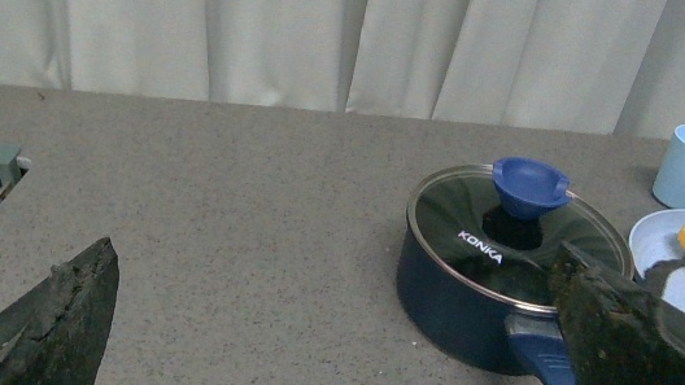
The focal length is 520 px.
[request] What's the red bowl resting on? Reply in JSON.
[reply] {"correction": "the small bowl is blue, not red", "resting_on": "the lid of the pot"}
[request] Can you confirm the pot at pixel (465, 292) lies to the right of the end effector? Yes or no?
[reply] yes
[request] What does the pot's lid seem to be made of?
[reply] Dark glass with a metal rim
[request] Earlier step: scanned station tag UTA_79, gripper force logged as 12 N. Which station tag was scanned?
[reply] UTA_79
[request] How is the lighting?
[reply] Soft, even and slightly dim
